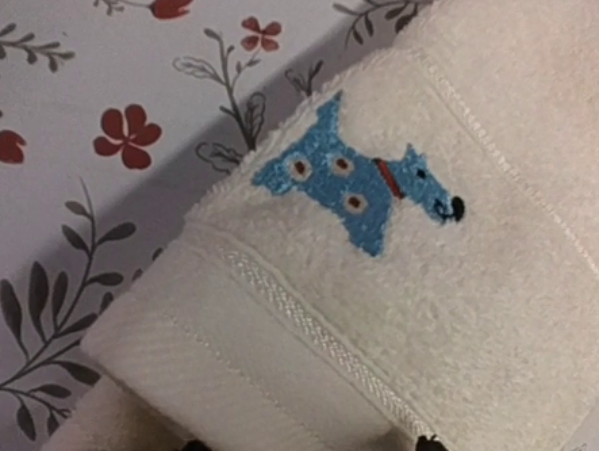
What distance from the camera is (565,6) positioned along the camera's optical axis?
0.121 metres

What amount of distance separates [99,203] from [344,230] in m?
0.058

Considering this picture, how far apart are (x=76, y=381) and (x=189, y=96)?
0.247 ft

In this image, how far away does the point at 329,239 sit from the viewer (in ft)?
0.296

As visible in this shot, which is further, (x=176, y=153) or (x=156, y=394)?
(x=176, y=153)

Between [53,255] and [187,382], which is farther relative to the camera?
[53,255]

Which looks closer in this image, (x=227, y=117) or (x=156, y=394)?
(x=156, y=394)

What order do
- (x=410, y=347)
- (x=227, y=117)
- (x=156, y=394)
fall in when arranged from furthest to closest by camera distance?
(x=227, y=117) > (x=410, y=347) > (x=156, y=394)

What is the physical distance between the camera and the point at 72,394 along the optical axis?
0.314ft

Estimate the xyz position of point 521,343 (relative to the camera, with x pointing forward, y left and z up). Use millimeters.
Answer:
(107, -57, -30)

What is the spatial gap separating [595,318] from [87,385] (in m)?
0.144

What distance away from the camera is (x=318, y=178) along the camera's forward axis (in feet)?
0.318

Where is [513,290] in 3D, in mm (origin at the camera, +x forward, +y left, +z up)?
(107, -54, -16)

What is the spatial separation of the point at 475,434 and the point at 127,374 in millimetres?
83

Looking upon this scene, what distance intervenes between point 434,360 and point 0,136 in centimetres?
11.6

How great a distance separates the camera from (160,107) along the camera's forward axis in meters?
0.110

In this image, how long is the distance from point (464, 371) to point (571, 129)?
85 mm

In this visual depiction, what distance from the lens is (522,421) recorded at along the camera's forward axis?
0.357 ft

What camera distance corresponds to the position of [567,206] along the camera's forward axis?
0.121 metres

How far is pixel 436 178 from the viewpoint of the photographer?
0.353 feet

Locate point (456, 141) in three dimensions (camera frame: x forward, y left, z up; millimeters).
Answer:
(112, -40, 21)

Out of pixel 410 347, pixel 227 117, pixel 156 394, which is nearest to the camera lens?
pixel 156 394

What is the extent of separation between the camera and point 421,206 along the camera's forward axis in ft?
0.334
